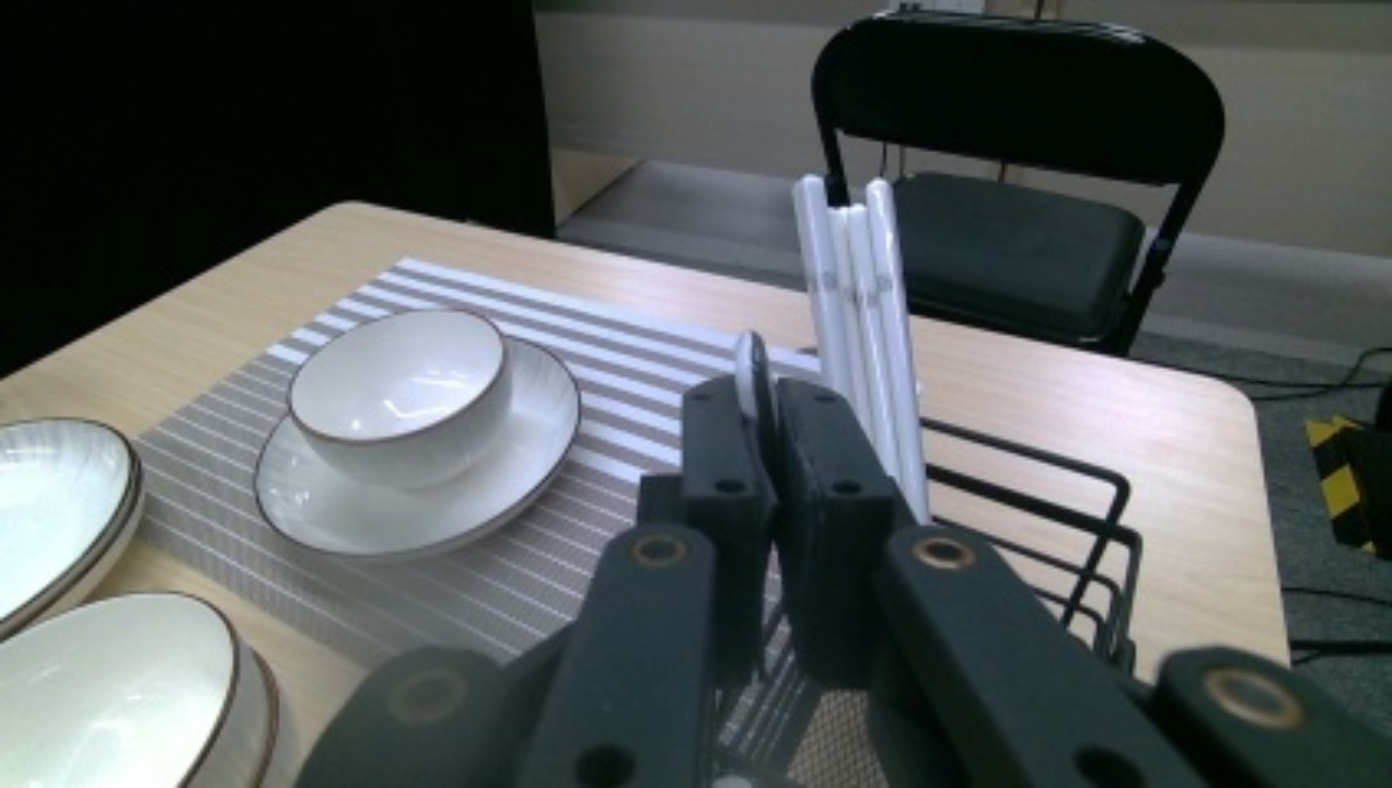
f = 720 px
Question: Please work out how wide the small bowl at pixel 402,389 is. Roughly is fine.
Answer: 11cm.

